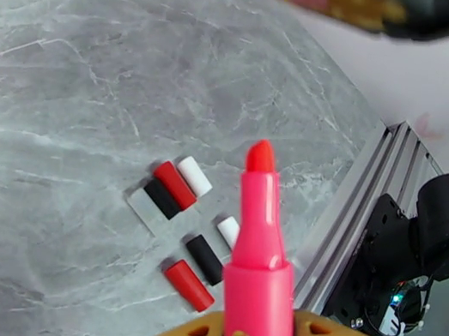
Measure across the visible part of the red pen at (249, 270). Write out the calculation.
True span ≈ 1.3 cm
Edges: (224, 270), (292, 270)
Span in pixels = 292 - 224 = 68 px
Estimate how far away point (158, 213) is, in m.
0.25
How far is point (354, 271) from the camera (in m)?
0.34
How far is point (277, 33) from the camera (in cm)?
49.1
